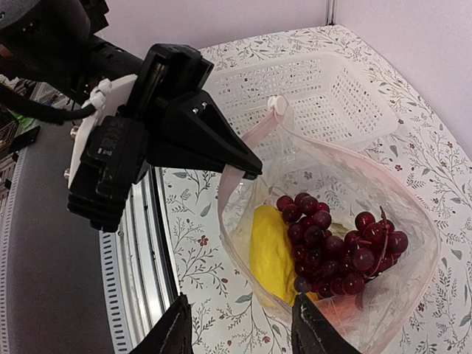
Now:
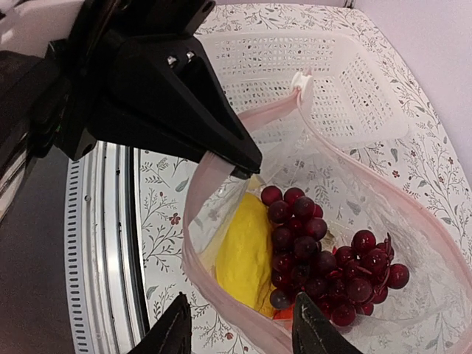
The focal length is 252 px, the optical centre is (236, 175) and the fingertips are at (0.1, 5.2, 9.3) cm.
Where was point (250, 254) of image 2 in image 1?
[271, 249]
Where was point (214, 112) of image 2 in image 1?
[226, 138]
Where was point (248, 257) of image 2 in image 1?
[270, 252]
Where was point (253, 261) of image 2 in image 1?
[275, 254]
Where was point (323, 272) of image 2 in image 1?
[332, 252]
